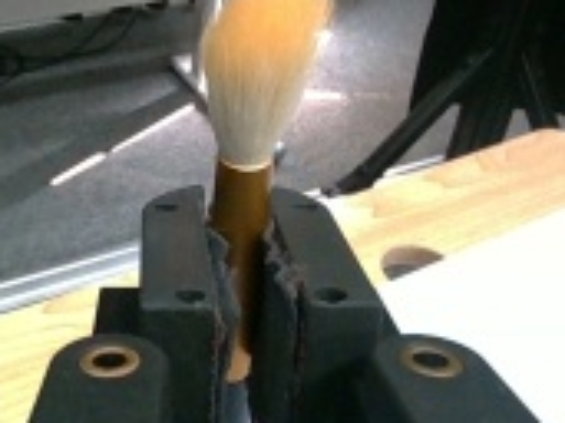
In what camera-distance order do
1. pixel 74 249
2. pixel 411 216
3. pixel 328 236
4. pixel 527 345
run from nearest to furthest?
pixel 328 236
pixel 527 345
pixel 411 216
pixel 74 249

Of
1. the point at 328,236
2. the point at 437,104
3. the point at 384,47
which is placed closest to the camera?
the point at 328,236

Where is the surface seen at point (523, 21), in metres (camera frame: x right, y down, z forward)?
(0.448, -0.360, 1.462)

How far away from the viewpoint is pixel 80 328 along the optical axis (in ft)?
1.343

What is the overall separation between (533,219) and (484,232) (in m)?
0.044

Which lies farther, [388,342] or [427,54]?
[427,54]

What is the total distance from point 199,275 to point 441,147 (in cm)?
172.3

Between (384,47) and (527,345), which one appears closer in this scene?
(527,345)

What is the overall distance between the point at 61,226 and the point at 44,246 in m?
0.066

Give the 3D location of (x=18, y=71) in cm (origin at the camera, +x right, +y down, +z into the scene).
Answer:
(-71.4, -38.1, 186.0)

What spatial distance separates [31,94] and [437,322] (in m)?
1.582

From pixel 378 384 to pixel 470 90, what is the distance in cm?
156.7

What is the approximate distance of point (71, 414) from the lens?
0.061 metres

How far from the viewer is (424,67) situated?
1.559m

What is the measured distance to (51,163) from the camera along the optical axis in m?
1.558

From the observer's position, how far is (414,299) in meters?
0.440

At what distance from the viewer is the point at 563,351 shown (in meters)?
0.423

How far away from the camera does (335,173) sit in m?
1.640

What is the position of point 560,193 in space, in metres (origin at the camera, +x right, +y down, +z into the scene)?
(0.206, -0.013, 0.585)

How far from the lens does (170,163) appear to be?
160.9 centimetres

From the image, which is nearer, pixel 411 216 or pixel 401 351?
pixel 401 351

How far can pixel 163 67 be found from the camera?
1954 millimetres

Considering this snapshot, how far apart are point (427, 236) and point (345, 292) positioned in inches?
17.78
